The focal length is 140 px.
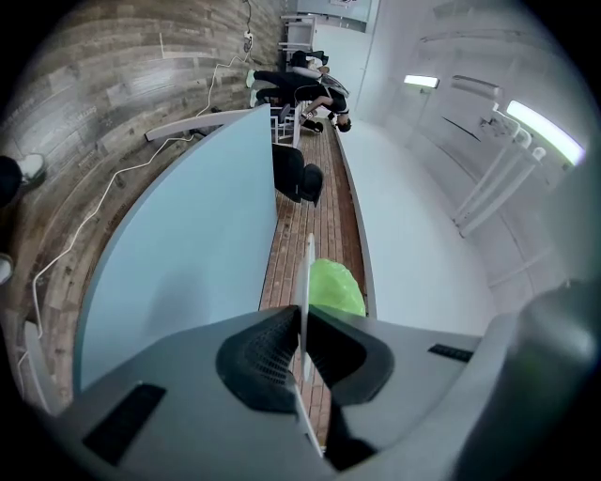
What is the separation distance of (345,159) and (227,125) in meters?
1.68

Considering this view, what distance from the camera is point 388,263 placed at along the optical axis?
82.1 centimetres

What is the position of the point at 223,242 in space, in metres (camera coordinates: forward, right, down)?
(0.333, -0.194, 0.013)

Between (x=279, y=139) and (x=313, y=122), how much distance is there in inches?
45.22

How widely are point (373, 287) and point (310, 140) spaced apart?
234.8 cm

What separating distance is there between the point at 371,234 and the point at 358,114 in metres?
4.08

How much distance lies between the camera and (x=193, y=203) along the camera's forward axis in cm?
20.7

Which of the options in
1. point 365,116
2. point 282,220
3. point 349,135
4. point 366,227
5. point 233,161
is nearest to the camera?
point 233,161

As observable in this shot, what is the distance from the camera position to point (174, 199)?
0.525ft

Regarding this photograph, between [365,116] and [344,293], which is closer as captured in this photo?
[344,293]

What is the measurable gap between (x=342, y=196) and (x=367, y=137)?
6.331 ft

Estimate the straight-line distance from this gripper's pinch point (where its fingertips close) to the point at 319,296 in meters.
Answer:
0.01

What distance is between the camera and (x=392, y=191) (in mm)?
1275

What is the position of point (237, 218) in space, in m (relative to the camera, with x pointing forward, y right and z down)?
(0.393, -0.186, -0.056)

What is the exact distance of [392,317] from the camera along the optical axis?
0.64 metres

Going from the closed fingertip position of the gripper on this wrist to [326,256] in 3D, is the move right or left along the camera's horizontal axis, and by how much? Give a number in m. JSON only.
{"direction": "right", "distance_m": 0.172}

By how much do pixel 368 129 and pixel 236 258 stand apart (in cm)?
380.7

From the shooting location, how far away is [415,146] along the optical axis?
2.04 meters

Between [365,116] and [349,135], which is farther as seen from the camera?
[365,116]

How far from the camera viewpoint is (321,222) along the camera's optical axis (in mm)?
1124

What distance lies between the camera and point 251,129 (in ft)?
1.19

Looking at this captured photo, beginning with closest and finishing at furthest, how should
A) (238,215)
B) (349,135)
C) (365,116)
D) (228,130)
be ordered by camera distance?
(228,130) → (238,215) → (349,135) → (365,116)

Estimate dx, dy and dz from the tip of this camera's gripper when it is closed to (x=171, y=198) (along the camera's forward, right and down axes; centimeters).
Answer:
(4.5, -18.9, -10.8)

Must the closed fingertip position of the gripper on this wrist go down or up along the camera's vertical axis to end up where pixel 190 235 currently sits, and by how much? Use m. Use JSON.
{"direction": "up", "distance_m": 0.057}

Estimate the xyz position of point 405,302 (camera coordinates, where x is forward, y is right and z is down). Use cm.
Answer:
(68.5, 62.3, 39.0)

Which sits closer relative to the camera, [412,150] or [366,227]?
[366,227]

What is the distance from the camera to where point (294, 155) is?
741 mm
